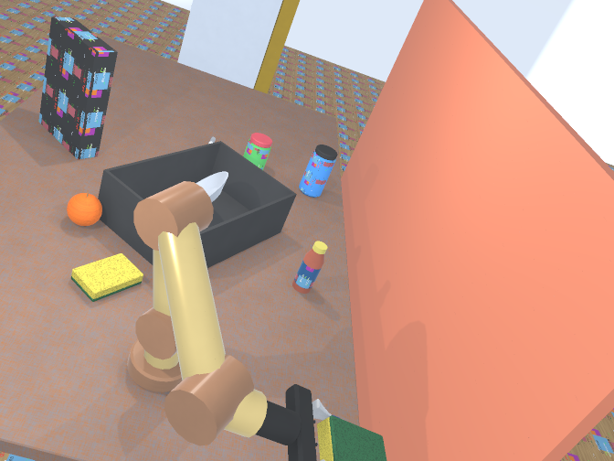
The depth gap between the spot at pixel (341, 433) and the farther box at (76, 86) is 1.6 feet.
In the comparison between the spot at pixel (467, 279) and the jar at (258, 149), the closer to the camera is the spot at pixel (467, 279).
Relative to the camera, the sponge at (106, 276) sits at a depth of 3.5 feet.
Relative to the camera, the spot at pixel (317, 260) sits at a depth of 4.1 feet.
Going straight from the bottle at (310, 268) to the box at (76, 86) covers 2.3 feet.
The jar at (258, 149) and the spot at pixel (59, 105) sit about 1.7 feet from each other.
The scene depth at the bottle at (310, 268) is 4.2 feet.
